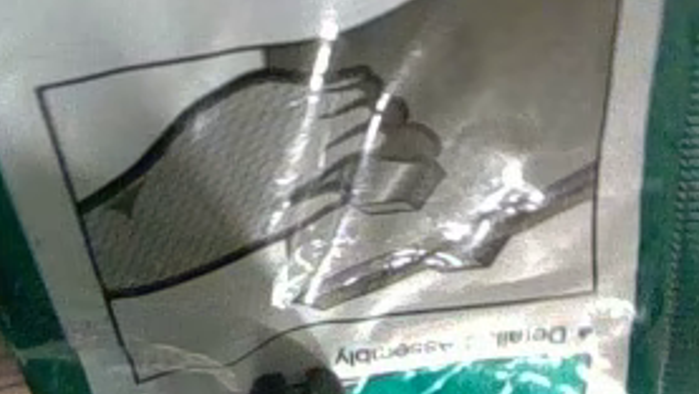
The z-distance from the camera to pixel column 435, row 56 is 7.2 centimetres.
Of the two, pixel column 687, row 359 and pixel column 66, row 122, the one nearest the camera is pixel column 66, row 122.
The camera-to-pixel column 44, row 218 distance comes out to 7.2 centimetres.
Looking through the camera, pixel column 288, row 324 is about 8.3 centimetres away.
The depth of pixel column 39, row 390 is 8.6 centimetres.
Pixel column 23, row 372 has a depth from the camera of 8.4 centimetres.
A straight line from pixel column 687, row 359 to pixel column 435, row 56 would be 5.1 centimetres long.
